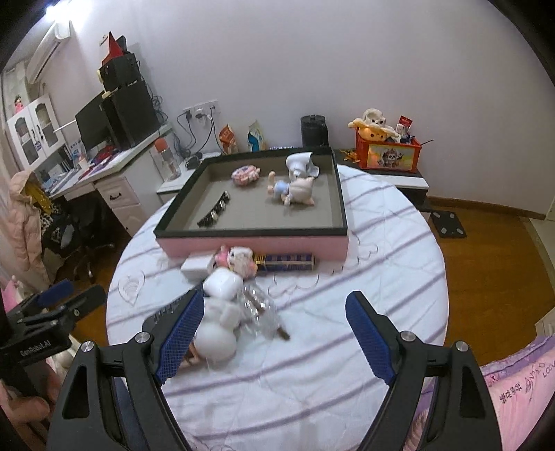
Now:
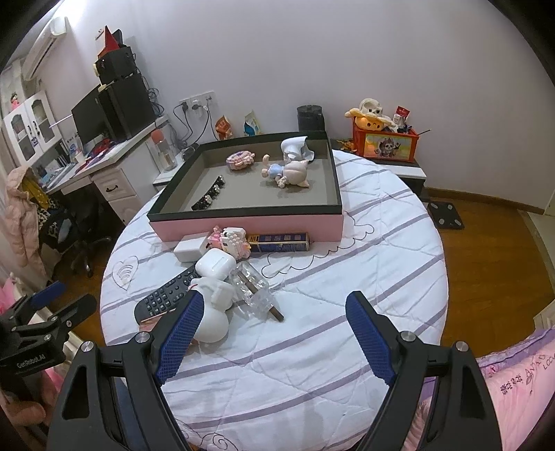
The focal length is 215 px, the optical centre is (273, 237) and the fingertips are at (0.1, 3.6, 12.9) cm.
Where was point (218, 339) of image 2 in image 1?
[226, 356]
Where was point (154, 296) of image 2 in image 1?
[161, 313]
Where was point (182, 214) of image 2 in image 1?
[189, 233]
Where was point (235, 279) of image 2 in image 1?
[242, 299]
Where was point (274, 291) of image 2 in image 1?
[280, 311]
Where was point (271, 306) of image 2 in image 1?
[277, 325]
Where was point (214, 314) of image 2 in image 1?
[222, 332]
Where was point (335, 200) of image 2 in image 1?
[340, 220]
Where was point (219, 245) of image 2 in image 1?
[226, 264]
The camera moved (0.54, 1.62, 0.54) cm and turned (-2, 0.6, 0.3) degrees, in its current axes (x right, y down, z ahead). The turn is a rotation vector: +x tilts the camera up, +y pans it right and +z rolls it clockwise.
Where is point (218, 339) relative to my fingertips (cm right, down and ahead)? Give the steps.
Same point in image 1: (226, 356)
Lens distortion: too large to triangulate
Depth by eye ≈ 19.5 cm
Right of the camera ≈ -5.6 cm
Down from the camera ≈ 10.3 cm
From the fingertips = (right, down, depth) − fingertips = (-5.6, 10.3, 19.5) − (0.1, 3.6, 12.9) = (-5.7, 6.7, 6.6) cm
Would closing now pinch that exact spot? no
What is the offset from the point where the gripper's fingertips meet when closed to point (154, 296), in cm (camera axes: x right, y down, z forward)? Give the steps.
Same point in image 1: (161, 313)
Lens distortion: too large to triangulate
Depth by eye ≈ 24.4 cm
Right of the camera ≈ -15.8 cm
Down from the camera ≈ 7.8 cm
From the fingertips = (right, down, depth) − fingertips = (-15.8, 7.8, 24.4) − (0.1, 3.6, 12.9) = (-15.9, 4.2, 11.5) cm
Would closing now pinch that exact spot? no
